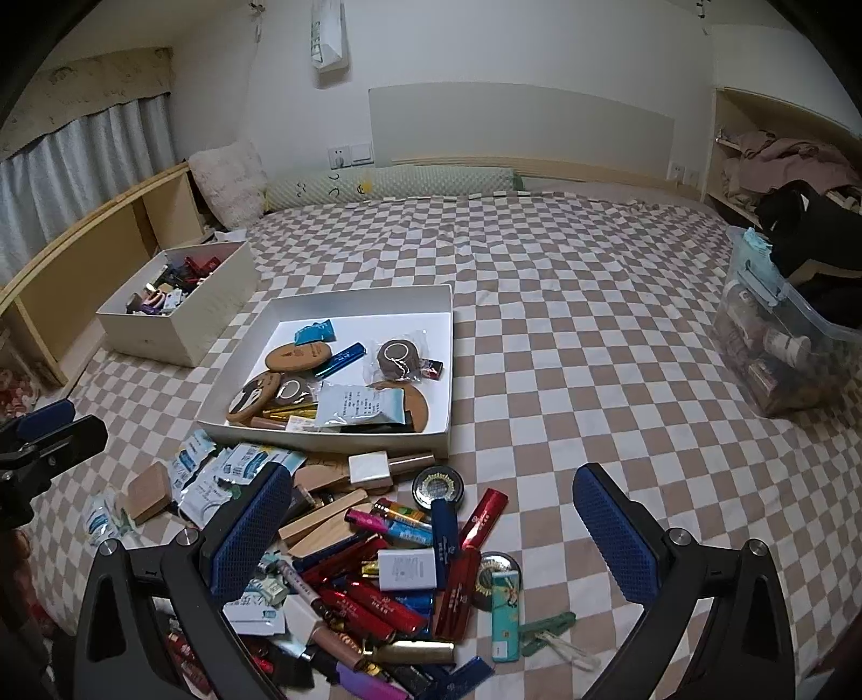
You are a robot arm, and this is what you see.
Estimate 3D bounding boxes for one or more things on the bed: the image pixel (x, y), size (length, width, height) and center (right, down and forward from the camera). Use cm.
1. teal rectangular box: [505, 641]; [7.9, 2.1, 3.7]; [5.8, 21.2, 19.3] cm

